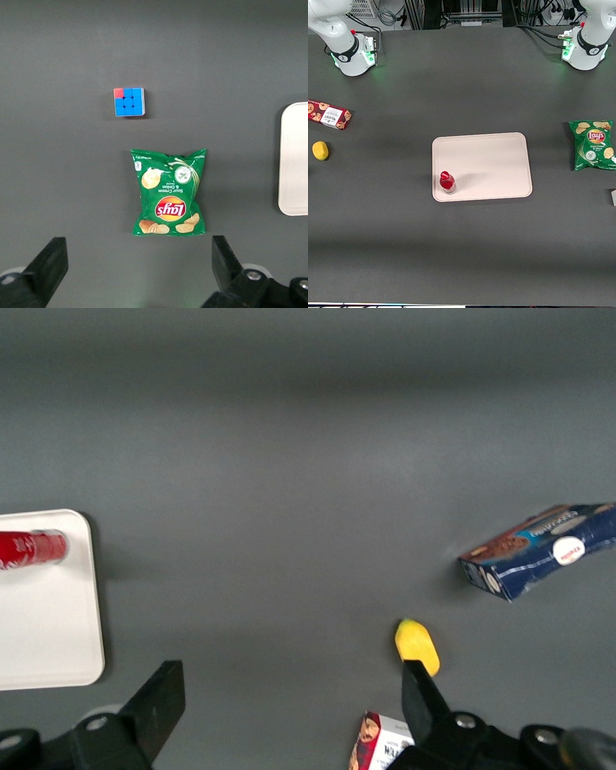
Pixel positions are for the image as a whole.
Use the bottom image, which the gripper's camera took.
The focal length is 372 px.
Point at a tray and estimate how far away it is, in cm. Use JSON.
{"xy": [47, 626], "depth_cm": 55.5}
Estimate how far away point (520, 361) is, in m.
0.509
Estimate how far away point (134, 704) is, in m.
0.110
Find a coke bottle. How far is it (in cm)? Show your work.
Position in the image: (29, 546)
Opposite edges: (34, 532), (34, 564)
Size in pixels = 564 - 532 = 32 px
Actual size ≈ 4.3 cm
Depth = focal length * actual size / size in pixels = 372 * 4.3 / 32 = 50.0 cm
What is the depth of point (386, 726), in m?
0.510
